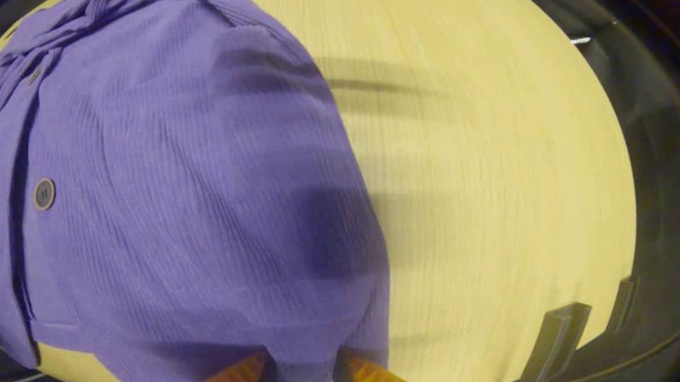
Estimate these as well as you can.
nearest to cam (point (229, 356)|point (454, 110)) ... Point (229, 356)
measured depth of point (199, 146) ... 11.1 centimetres
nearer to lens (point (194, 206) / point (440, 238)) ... Point (194, 206)
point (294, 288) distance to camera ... 11.1 centimetres
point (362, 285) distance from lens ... 11.9 centimetres
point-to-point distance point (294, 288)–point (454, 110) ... 14.3 centimetres
